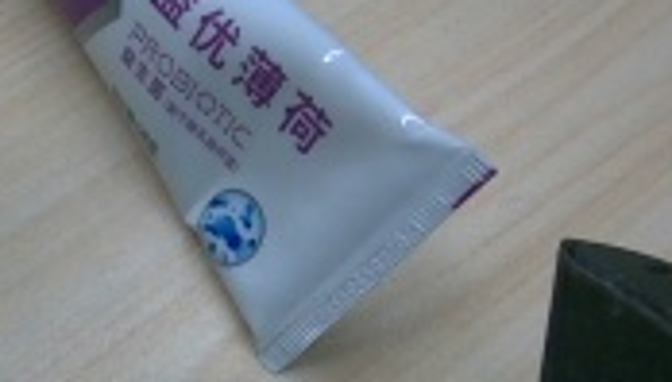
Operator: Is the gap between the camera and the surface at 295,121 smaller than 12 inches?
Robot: Yes.
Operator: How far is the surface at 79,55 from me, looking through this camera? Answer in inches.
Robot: Around 6.5 inches.
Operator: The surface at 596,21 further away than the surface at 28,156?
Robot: Yes.
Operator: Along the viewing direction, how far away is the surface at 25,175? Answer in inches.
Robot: Around 5.8 inches.
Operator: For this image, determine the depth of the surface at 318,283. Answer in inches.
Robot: Around 5.2 inches.
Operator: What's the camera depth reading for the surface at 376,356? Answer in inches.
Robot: Around 5.5 inches.
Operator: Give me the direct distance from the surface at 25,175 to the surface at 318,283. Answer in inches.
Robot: Around 2.3 inches.
